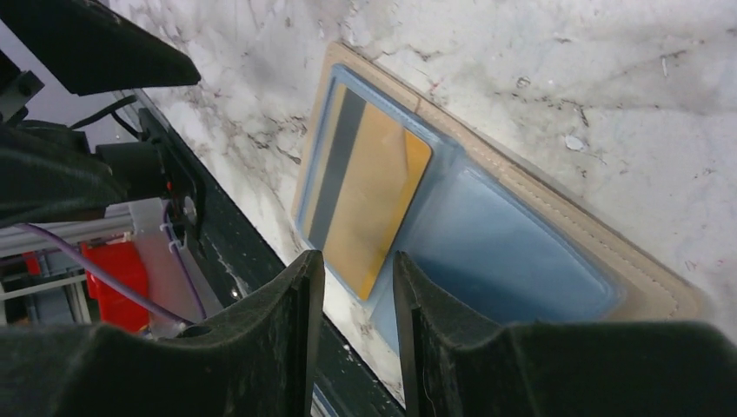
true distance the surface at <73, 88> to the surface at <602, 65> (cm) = 22.3
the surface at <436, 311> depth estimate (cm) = 8.4
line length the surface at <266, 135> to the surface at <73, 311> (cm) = 263.1
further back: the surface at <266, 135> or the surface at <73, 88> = surface at <266, 135>
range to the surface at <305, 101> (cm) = 19.8
